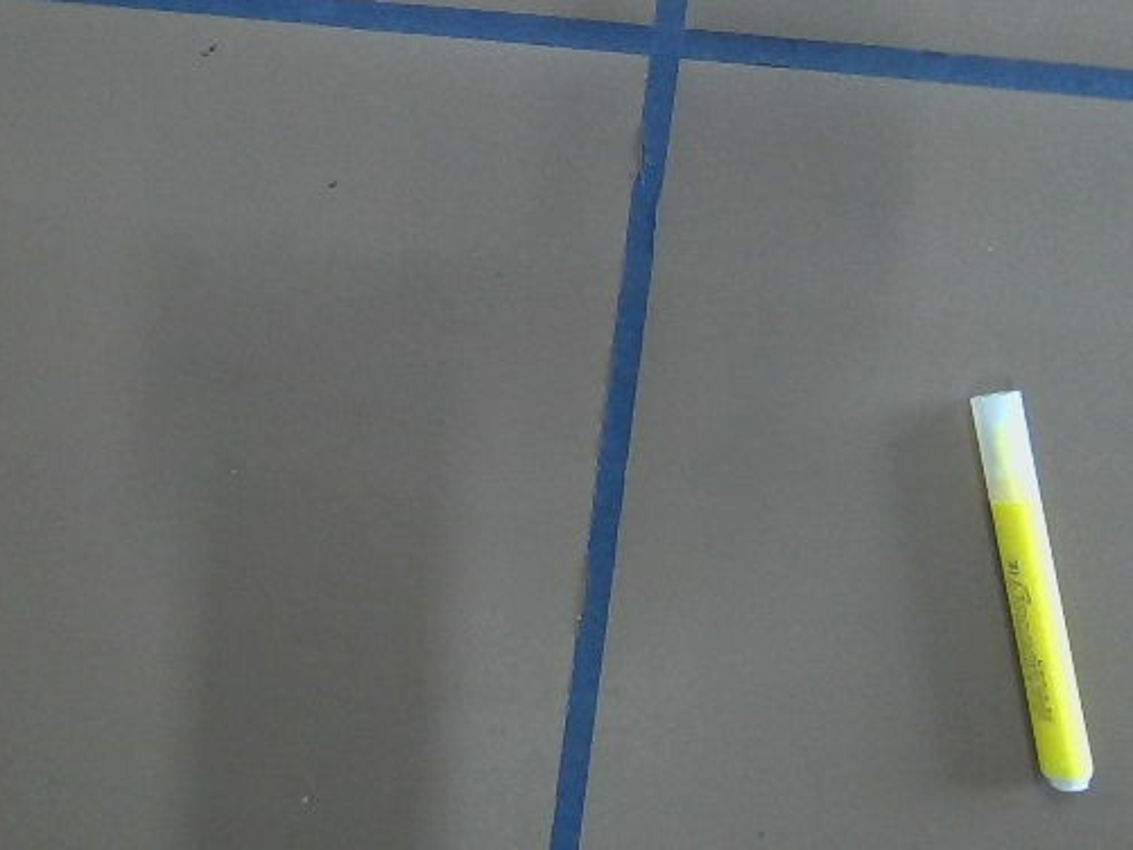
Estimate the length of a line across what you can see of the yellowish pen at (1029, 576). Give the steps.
True size ≈ 13.5 cm
Endpoints: (994, 393), (1071, 790)
Apparent size = √((1071 - 994)² + (790 - 393)²) = 404 px
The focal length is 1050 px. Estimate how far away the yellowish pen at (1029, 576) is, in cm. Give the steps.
Depth = focal length · true size / apparent size = 1050 · 13.5 / 404 = 35.1 cm
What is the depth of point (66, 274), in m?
0.376
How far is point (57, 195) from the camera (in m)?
0.376
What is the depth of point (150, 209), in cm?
37.3
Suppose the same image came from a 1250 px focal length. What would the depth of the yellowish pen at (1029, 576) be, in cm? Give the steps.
Depth = focal length · true size / apparent size = 1250 · 13.5 / 404 = 41.8 cm
